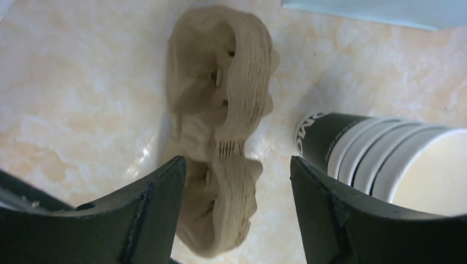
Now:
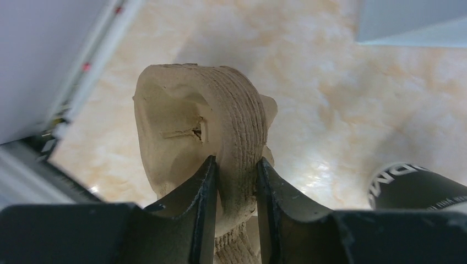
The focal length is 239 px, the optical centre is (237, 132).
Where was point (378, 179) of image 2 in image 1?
[303, 124]
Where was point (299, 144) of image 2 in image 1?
hidden
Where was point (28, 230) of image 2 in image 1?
on the gripper
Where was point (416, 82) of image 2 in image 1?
[326, 44]
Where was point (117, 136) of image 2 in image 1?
[31, 91]
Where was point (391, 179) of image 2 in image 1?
[312, 122]
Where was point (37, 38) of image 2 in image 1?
out of view
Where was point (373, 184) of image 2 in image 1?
[300, 130]
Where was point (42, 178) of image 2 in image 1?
out of view
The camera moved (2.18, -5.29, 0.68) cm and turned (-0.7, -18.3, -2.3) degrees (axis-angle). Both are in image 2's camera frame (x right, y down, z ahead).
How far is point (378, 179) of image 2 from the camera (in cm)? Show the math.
Match in image 1: (303, 124)
Lens distortion: small
With the camera's turn undone = (303, 124) rotated by (0.7, 18.3, 2.3) degrees = (397, 124)
Shift in y = 124 - 179 = -55 px
Pixels from centre = 124 - 132 = -8 px
Depth = (focal length * move down - pixels from centre * move ahead) / shift = (239 * (-5.29) - (-8) * 0.68) / (-55) = (-1264.31 - (-5.44)) / (-55) = -1258.87 / (-55) = 22.9 cm
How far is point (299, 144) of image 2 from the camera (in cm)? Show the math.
Match in image 1: hidden, so can't triangulate
Depth ~ 25.0 cm
